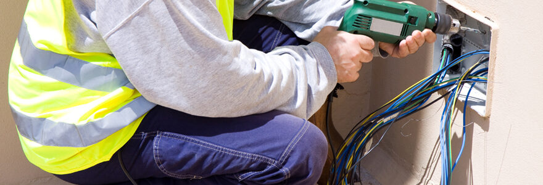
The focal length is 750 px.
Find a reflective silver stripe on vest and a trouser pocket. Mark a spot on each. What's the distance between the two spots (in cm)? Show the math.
Reflective silver stripe on vest: pixel (81, 131), depth ≈ 131.2 cm
Trouser pocket: pixel (205, 159), depth ≈ 138.7 cm
Offset across the image ≈ 21.9 cm
Depth offset = 138.7 - 131.2 = 7.5 cm
Distance = sqrt(offset across the image^2 + depth offset^2) = sqrt(21.9^2 + 7.5^2) = 23.1 cm
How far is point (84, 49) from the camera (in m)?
1.301
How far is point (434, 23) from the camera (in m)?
1.532
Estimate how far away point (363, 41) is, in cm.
152.0
